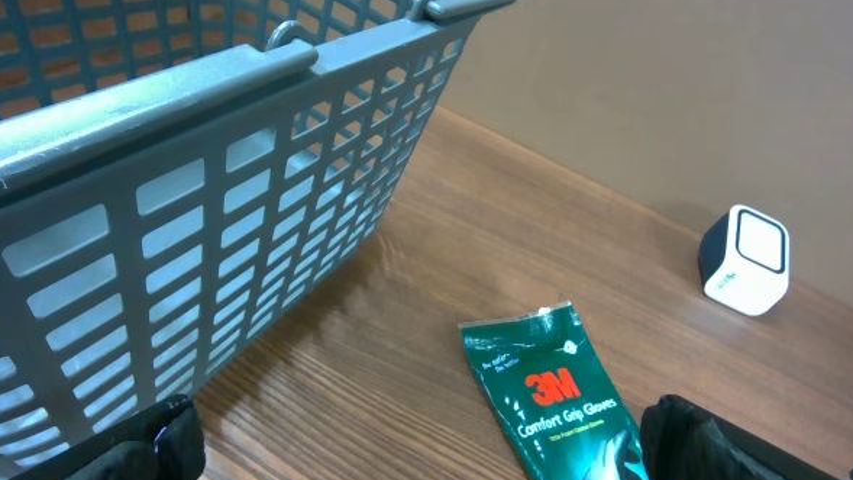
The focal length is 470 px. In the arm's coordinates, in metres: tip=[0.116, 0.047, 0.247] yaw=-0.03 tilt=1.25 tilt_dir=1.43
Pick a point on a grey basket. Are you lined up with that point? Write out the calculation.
Grey basket: pixel (102, 257)
Going straight down, the gripper lands: below the image
Error right in the image: about -0.095 m
Error up in the image: about 0.062 m
Image right, in the arm's axes = (cos(yaw), sin(yaw)) = (cos(-0.03), sin(-0.03)) = (1.000, -0.030)
Image up, in the arm's axes = (-sin(yaw), cos(yaw)) = (0.030, 1.000)
Move = error right * image right + error up * image up = -0.095 * (1.000, -0.030) + 0.062 * (0.030, 1.000) = (-0.093, 0.065) m
Target = tip + move = (0.116, 0.047) + (-0.093, 0.065) = (0.023, 0.112) m
Distance to move = sqrt((-0.093)^2 + 0.065^2) = 0.113 m
Lined up (within 0.02 m)? 0.113 >= 0.02, so no
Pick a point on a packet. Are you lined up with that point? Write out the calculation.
Packet: pixel (565, 418)
Going straight down, the gripper lands: below the image
Error right in the image: about 0.207 m
Error up in the image: about 0.142 m
Image right, in the arm's axes = (cos(yaw), sin(yaw)) = (cos(-0.03), sin(-0.03)) = (1.000, -0.030)
Image up, in the arm's axes = (-sin(yaw), cos(yaw)) = (0.030, 1.000)
Move = error right * image right + error up * image up = 0.207 * (1.000, -0.030) + 0.142 * (0.030, 1.000) = (0.211, 0.136) m
Target = tip + move = (0.116, 0.047) + (0.211, 0.136) = (0.327, 0.183) m
Distance to move = sqrt(0.211^2 + 0.136^2) = 0.251 m
Lined up (within 0.02 m)? 0.251 >= 0.02, so no
